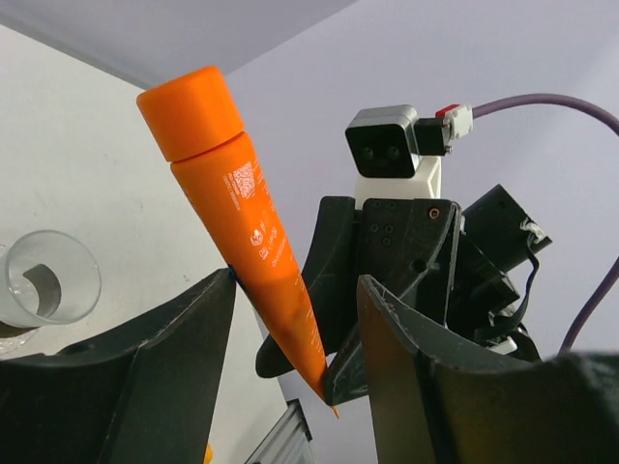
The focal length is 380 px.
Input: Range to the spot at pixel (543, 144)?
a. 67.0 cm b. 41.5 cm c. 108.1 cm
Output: a
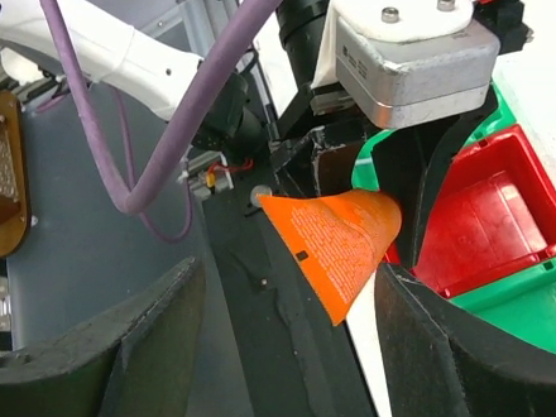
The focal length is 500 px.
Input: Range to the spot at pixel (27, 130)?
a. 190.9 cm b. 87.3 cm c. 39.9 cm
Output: b
